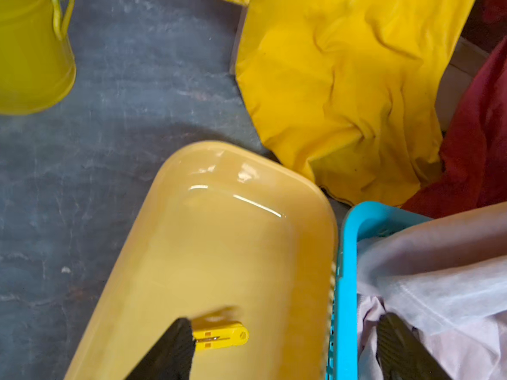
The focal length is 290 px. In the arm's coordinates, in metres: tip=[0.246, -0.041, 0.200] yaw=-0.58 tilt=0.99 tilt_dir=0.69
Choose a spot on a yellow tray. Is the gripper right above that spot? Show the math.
Yellow tray: at (233, 249)
Going straight down, the gripper lands at: (195, 322)
Offset right in the image ~ 0.027 m
Offset up in the image ~ 0.059 m
Image right, in the arm's axes = (cos(yaw), sin(yaw)) = (cos(-0.58), sin(-0.58)) = (0.836, -0.548)
Image up, in the arm's axes = (-sin(yaw), cos(yaw)) = (0.548, 0.836)
Move = offset right * image right + offset up * image up = 0.027 * (0.836, -0.548) + 0.059 * (0.548, 0.836) = (0.055, 0.035) m
Target = tip + move = (0.246, -0.041) + (0.055, 0.035) = (0.301, -0.006) m
Distance to move = sqrt(0.055**2 + 0.035**2) = 0.065 m
Lined up (within 0.02 m)? 0.065 >= 0.02, so no
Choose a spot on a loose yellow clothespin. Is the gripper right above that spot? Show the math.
Loose yellow clothespin: at (223, 336)
Going straight down, the gripper lands at: (195, 322)
Offset right in the image ~ 0.020 m
Offset up in the image ~ -0.009 m
Image right, in the arm's axes = (cos(yaw), sin(yaw)) = (cos(-0.58), sin(-0.58)) = (0.836, -0.548)
Image up, in the arm's axes = (-sin(yaw), cos(yaw)) = (0.548, 0.836)
Move = offset right * image right + offset up * image up = 0.020 * (0.836, -0.548) + (-0.009) * (0.548, 0.836) = (0.012, -0.018) m
Target = tip + move = (0.246, -0.041) + (0.012, -0.018) = (0.258, -0.059) m
Distance to move = sqrt(0.012**2 + (-0.018)**2) = 0.022 m
Lined up (within 0.02 m)? 0.022 >= 0.02, so no
